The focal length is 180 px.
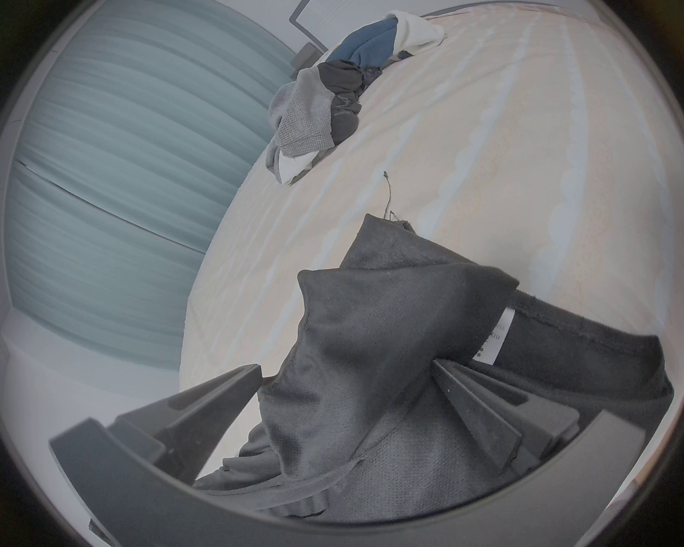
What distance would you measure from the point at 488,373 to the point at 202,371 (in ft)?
1.83

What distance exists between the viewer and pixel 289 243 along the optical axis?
0.24 m

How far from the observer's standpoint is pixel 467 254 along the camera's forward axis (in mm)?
94

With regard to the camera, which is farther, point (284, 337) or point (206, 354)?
point (206, 354)

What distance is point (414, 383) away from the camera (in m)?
0.09

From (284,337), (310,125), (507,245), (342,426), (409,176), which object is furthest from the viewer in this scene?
(310,125)

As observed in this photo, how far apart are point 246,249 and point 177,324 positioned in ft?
6.13

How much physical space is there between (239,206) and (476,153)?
0.77 metres

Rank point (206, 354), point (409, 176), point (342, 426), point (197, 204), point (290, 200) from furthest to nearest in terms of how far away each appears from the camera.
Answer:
point (197, 204) → point (206, 354) → point (290, 200) → point (409, 176) → point (342, 426)

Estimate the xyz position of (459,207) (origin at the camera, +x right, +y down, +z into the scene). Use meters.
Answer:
(0.077, -0.043, 0.105)

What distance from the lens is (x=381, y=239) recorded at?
4.94 inches

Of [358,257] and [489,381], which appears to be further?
[358,257]

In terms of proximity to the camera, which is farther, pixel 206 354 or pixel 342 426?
pixel 206 354

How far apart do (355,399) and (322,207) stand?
7.69 inches

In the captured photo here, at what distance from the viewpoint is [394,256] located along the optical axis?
11.8cm

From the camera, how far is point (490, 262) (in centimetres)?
8.5

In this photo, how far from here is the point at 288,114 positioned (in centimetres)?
20.5

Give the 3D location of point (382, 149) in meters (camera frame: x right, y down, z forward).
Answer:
(0.045, -0.135, 0.175)

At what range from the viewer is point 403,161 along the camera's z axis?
15.0 centimetres

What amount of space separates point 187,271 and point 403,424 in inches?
69.49

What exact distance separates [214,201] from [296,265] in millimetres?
1391

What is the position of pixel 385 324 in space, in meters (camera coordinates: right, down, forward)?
(0.027, 0.031, 0.110)

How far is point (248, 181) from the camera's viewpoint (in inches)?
29.76
